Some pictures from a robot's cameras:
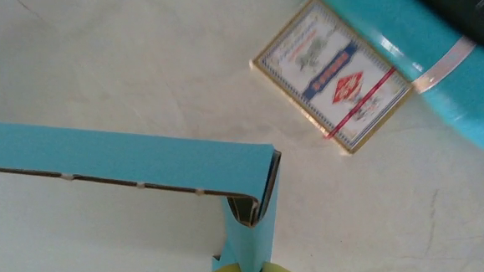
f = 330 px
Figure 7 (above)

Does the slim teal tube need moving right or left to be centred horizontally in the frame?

Left

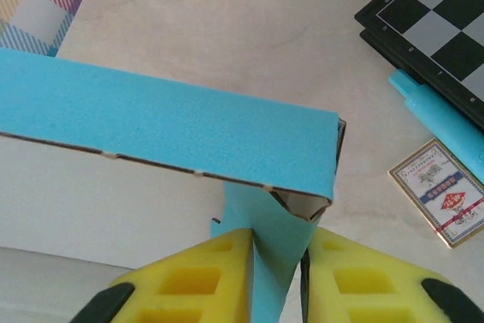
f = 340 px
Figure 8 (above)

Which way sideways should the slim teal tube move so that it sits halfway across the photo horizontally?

Left

